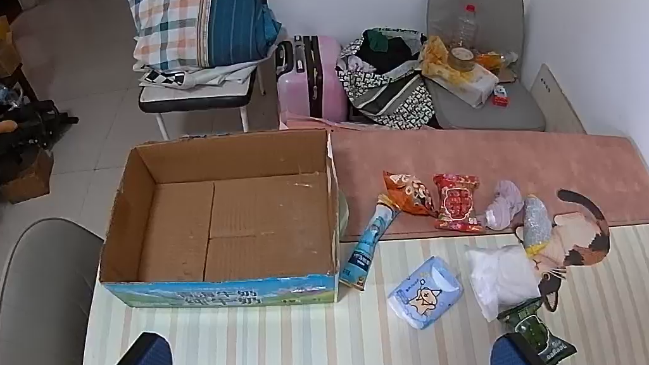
**Question:** Would you say the lilac cloth near (508, 204) is closer to the viewer than the loaded chair near (480, 63), or farther from the viewer?
**Answer:** Closer.

**Question:** Is the orange snack bag near (407, 191) less wide than 48 mm?
**Answer:** No.

**Question:** to bring the pink suitcase near (312, 79) to the lilac cloth near (508, 204), closer to camera or farther from camera?
**Answer:** Closer.

**Question:** Determine whether the open empty cardboard box near (226, 222) must move left or right to become horizontally centred in the image.
**Answer:** Right.

